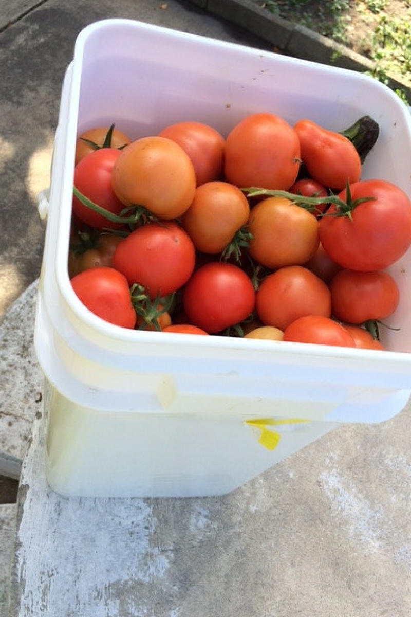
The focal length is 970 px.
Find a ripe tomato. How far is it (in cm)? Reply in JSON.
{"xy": [155, 177], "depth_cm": 74.5}
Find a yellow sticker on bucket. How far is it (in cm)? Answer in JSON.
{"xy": [271, 435], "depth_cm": 78.9}
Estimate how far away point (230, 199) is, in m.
0.79
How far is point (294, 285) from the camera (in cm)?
77.6
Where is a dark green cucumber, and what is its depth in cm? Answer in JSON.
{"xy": [363, 135], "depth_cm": 87.5}
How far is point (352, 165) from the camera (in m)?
0.84
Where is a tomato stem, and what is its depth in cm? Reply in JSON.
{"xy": [314, 200], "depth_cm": 79.5}
